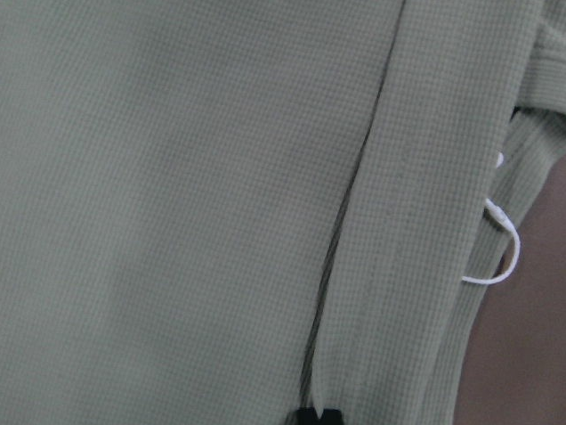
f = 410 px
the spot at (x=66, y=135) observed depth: 15.5 centimeters
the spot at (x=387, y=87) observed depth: 14.9 centimeters
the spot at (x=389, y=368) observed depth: 14.9 centimeters
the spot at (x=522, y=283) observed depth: 15.8 centimeters
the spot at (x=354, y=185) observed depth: 14.9 centimeters
